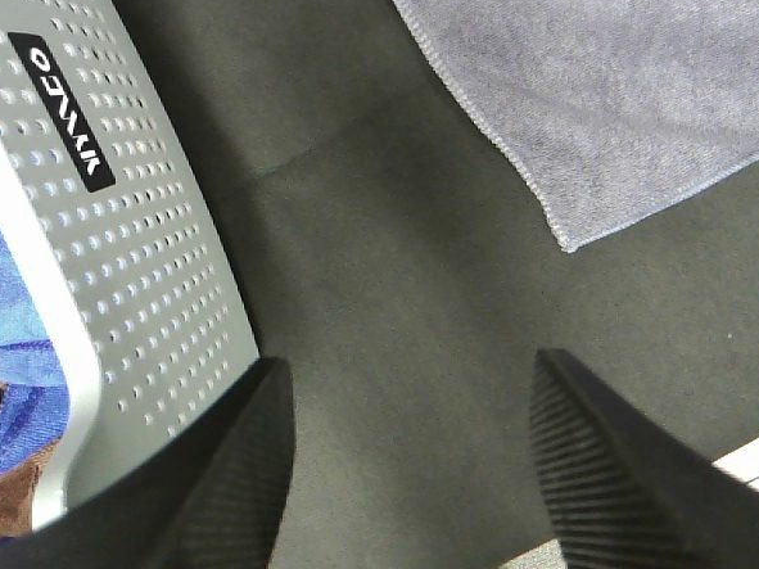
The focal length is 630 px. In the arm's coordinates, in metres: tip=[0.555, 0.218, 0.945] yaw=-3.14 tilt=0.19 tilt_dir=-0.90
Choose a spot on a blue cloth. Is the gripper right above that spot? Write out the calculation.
Blue cloth: at (32, 414)
Going straight down, the gripper lands at: (446, 206)
Gap right in the picture ≈ -0.183 m
Gap up in the picture ≈ -0.091 m
Picture right, in the arm's axes = (cos(yaw), sin(yaw)) = (cos(-3.14), sin(-3.14)) = (-1.000, -0.002)
Picture up, in the arm's axes = (-sin(yaw), cos(yaw)) = (0.002, -1.000)
Move = gap right × picture right + gap up × picture up = -0.183 × (-1.000, -0.002) + (-0.091) × (0.002, -1.000) = (0.183, 0.091) m
Goal = tip + move = (0.555, 0.218) + (0.183, 0.091) = (0.738, 0.309) m
Length of the move = √(0.183² + 0.091²) = 0.204 m
Lined up (within 0.02 m)? 0.204 ≥ 0.02, so no
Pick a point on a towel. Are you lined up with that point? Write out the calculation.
Towel: at (629, 77)
Going straight down, the gripper lands at: (446, 206)
Gap right in the picture ≈ 0.086 m
Gap up in the picture ≈ 0.067 m
Picture right, in the arm's axes = (cos(yaw), sin(yaw)) = (cos(-3.14), sin(-3.14)) = (-1.000, -0.002)
Picture up, in the arm's axes = (-sin(yaw), cos(yaw)) = (0.002, -1.000)
Move = gap right × picture right + gap up × picture up = 0.086 × (-1.000, -0.002) + 0.067 × (0.002, -1.000) = (-0.086, -0.067) m
Goal = tip + move = (0.555, 0.218) + (-0.086, -0.067) = (0.469, 0.151) m
Length of the move = √((-0.086)² + (-0.067)²) = 0.109 m
Lined up (within 0.02 m)? 0.109 ≥ 0.02, so no
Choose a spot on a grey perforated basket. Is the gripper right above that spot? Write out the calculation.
Grey perforated basket: at (135, 247)
Going straight down, the gripper lands at: (446, 206)
Gap right in the picture ≈ -0.114 m
Gap up in the picture ≈ -0.003 m
Picture right, in the arm's axes = (cos(yaw), sin(yaw)) = (cos(-3.14), sin(-3.14)) = (-1.000, -0.002)
Picture up, in the arm's axes = (-sin(yaw), cos(yaw)) = (0.002, -1.000)
Move = gap right × picture right + gap up × picture up = -0.114 × (-1.000, -0.002) + (-0.003) × (0.002, -1.000) = (0.114, 0.003) m
Goal = tip + move = (0.555, 0.218) + (0.114, 0.003) = (0.669, 0.221) m
Length of the move = √(0.114² + 0.003²) = 0.114 m
Lined up (within 0.02 m)? 0.114 ≥ 0.02, so no
